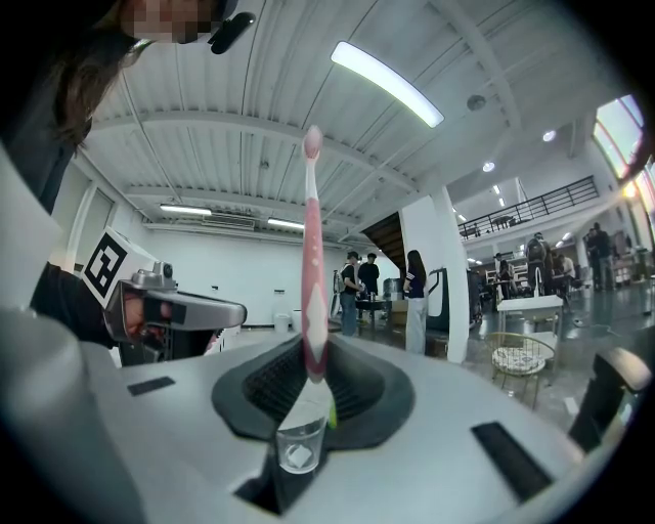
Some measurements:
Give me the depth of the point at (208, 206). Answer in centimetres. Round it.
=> 299
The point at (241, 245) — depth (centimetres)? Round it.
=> 396
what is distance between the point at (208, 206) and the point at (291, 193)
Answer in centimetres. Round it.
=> 202
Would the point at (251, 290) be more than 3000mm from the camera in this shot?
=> yep
